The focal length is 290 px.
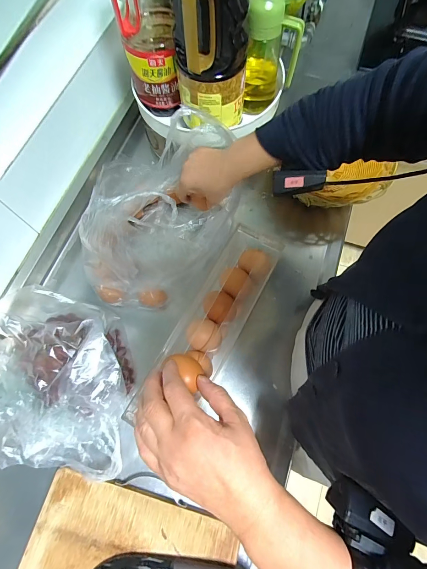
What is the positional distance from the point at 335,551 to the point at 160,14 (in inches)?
29.81

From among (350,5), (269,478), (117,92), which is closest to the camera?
(269,478)

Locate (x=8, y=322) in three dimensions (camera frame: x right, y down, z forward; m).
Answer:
(-0.301, 0.055, 0.428)

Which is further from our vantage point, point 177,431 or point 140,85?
point 140,85

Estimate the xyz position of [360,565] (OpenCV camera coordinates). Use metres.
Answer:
(0.115, 0.219, 0.227)

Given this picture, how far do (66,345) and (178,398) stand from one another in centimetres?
24.8

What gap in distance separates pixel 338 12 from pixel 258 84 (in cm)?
58.4

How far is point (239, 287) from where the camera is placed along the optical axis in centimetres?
40.7

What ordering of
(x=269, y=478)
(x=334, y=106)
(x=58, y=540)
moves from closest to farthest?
(x=269, y=478) < (x=334, y=106) < (x=58, y=540)

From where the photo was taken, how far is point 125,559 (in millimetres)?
411

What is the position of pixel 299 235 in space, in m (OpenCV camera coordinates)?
(0.182, -0.105, 0.619)

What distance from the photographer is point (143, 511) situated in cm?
43.0

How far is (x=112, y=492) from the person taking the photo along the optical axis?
1.439ft

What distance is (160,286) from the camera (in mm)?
488

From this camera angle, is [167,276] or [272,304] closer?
[167,276]

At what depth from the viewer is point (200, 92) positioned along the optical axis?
1.504 ft

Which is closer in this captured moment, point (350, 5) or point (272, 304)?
point (272, 304)

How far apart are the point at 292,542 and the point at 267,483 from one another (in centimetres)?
4.1

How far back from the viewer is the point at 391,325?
0.655 feet

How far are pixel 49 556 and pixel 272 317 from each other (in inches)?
19.46

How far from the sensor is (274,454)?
0.463 meters

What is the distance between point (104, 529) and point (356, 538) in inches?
14.23

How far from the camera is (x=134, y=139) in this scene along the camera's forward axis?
2.183ft
